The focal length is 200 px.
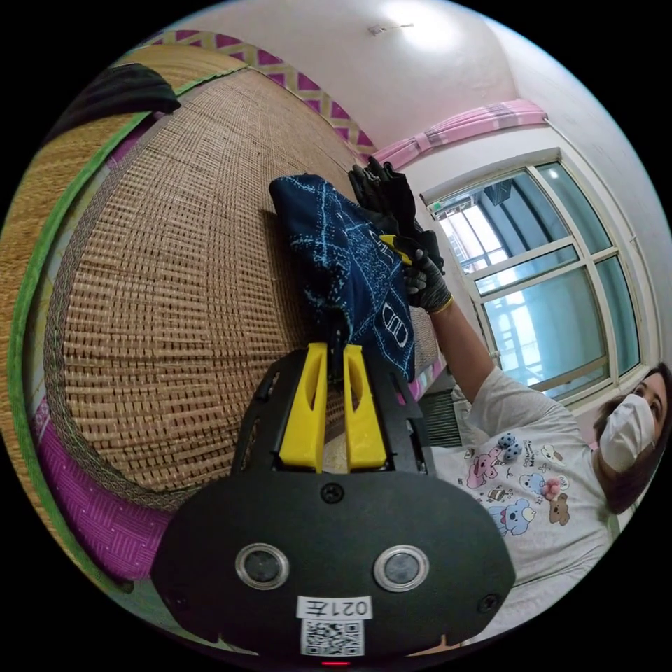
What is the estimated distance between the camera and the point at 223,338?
13.0 cm

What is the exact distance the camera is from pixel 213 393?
112 millimetres

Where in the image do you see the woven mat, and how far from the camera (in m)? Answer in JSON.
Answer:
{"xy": [175, 280], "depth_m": 0.106}

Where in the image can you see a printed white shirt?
(532, 483)

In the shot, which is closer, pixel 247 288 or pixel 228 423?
pixel 228 423

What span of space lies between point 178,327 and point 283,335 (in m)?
0.094

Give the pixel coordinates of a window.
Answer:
(553, 280)

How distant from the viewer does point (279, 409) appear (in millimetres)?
76

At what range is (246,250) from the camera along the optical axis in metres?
0.168

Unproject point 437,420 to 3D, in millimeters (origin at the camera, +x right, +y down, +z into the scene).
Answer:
(717, 575, 1260)

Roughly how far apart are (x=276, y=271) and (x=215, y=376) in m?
0.127

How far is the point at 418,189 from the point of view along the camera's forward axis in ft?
4.464

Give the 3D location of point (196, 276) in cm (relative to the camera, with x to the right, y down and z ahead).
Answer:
(-10.8, -4.9, 12.1)

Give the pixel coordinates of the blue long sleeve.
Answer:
(351, 266)

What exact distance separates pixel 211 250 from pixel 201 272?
0.026 m

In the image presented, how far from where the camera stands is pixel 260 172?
0.697ft

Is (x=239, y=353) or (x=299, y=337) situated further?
(x=299, y=337)

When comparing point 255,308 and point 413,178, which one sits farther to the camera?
point 413,178

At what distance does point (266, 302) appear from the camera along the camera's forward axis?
0.175 m

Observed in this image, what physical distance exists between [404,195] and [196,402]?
2.297ft

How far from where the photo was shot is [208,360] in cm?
11.6
